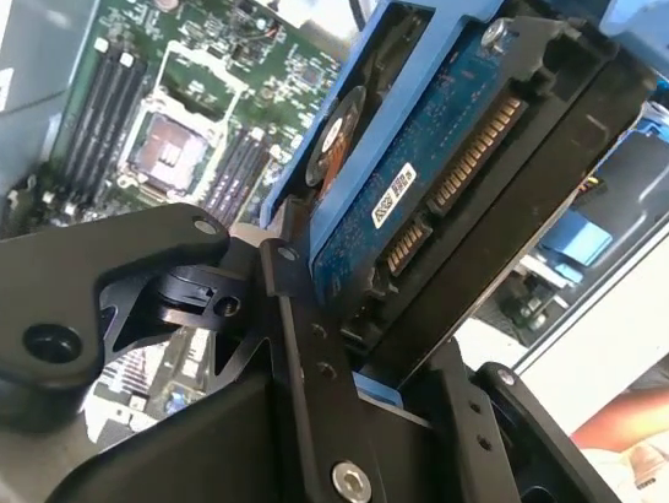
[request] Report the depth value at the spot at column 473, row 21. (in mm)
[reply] Along the camera's viewing axis, the spot at column 473, row 21 is 104 millimeters out.
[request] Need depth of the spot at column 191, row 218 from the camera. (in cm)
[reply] In this image, the depth of the spot at column 191, row 218 is roughly 10.3 centimeters.
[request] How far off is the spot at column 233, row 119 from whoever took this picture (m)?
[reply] From the viewpoint of this photo, the spot at column 233, row 119 is 0.421 meters away.
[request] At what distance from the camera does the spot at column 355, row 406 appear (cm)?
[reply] The depth of the spot at column 355, row 406 is 7.6 centimeters.
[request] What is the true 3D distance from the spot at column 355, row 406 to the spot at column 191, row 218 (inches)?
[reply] The distance separating the spot at column 355, row 406 and the spot at column 191, row 218 is roughly 2.1 inches.
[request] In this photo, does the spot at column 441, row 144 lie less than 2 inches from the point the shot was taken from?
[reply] no
